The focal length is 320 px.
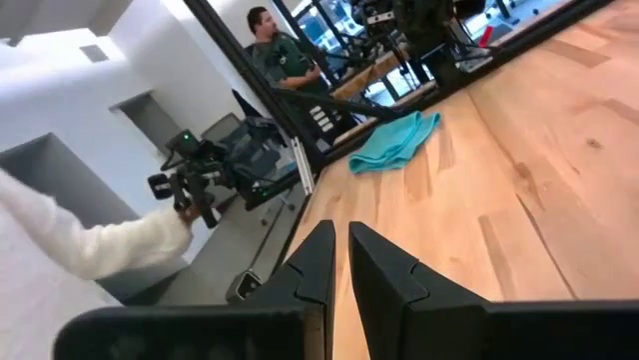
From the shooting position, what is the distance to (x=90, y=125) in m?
3.571

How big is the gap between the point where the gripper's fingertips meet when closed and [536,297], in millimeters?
218

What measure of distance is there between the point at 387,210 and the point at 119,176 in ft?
12.635

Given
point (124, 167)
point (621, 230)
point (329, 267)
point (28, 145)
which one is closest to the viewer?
point (329, 267)

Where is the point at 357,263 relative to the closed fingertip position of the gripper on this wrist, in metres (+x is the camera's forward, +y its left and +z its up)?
(-0.015, -0.001, -0.006)

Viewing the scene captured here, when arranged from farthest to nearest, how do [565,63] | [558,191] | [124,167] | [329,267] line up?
[124,167] > [565,63] > [558,191] > [329,267]

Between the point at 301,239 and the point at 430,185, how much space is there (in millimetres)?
248

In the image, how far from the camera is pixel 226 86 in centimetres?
429.4

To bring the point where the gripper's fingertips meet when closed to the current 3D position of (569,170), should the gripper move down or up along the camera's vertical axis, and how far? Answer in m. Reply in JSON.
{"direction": "up", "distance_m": 0.027}

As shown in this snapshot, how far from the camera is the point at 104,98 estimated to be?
386.6cm

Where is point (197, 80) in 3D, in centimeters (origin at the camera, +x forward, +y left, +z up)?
(433.6, 160.4, 131.8)

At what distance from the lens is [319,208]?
648 mm

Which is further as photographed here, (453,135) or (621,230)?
(453,135)

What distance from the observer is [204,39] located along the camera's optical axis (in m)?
4.171

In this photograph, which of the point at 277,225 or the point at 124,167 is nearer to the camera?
the point at 277,225

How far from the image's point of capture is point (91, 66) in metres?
3.931

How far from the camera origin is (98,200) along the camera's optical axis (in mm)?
3474

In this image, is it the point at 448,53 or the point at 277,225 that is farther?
the point at 277,225

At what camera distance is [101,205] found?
137.51 inches

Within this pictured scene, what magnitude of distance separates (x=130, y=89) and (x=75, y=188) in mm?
1507

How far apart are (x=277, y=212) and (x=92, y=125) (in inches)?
89.89

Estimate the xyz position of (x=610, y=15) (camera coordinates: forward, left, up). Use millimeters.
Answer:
(520, -470, 263)

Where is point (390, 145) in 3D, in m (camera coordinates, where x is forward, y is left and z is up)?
(0.618, -0.138, 0.064)

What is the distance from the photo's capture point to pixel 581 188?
296 mm

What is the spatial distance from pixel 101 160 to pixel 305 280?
4.154 m

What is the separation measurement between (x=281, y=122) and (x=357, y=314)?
55.2cm

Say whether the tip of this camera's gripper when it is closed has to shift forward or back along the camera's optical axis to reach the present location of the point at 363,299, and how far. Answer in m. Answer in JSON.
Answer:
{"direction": "back", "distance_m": 0.020}
